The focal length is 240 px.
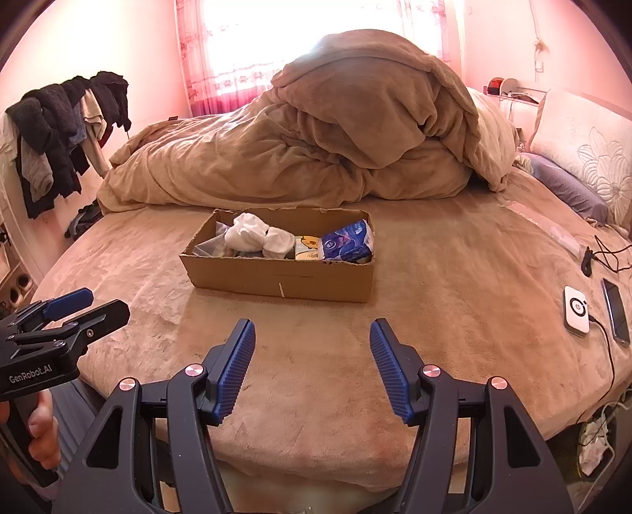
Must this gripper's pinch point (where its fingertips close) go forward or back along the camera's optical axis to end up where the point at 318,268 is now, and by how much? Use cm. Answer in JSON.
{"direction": "forward", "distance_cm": 14.0}

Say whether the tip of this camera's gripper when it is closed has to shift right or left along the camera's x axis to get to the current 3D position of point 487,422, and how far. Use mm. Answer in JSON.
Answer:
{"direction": "right", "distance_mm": 57}

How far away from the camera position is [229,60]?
6.470ft

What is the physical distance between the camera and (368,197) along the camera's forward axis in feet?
1.779

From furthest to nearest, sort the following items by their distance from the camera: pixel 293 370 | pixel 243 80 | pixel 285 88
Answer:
1. pixel 243 80
2. pixel 285 88
3. pixel 293 370

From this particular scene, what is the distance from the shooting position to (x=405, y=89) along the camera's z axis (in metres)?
0.306

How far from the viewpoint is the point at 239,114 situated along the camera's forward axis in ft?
2.212

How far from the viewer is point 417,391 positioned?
7.1 centimetres

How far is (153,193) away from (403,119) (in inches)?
26.28

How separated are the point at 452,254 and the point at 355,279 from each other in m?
0.205

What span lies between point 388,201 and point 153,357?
53.2 centimetres

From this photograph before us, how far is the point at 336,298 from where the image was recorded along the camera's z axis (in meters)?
0.302

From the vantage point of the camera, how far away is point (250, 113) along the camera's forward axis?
2.114 ft

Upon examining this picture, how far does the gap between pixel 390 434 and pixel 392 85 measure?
18.10 inches

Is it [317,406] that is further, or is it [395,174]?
[395,174]

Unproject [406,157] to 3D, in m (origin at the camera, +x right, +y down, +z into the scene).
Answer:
(0.202, -0.218, 0.464)

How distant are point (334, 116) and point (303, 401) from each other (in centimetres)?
41.9

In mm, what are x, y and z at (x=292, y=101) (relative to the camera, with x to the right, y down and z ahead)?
(-39, -319, 419)

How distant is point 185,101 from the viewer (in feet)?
7.504

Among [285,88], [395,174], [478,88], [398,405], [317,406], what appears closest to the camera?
[398,405]

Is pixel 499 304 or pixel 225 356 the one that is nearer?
pixel 225 356

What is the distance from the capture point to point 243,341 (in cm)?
10.3

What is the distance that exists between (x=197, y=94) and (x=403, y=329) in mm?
3260

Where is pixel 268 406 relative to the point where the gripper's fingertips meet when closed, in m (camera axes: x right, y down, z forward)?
(-0.046, 0.114, 0.085)

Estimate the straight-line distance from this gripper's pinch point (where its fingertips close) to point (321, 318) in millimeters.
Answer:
165

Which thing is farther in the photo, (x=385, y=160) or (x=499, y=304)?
(x=385, y=160)

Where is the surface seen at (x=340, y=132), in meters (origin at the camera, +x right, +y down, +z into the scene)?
(0.056, -0.254, 0.440)
